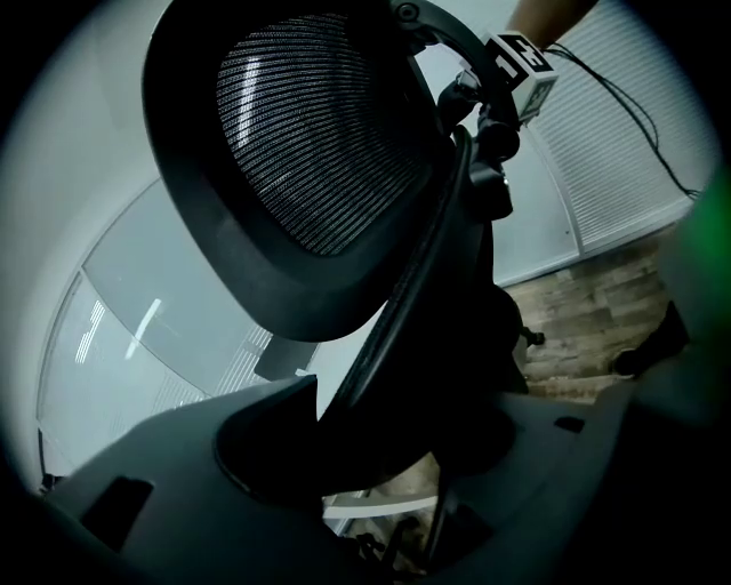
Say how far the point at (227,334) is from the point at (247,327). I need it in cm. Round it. ~11 centimetres
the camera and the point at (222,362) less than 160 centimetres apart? Yes.
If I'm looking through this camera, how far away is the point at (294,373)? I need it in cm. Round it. 85 centimetres or so.
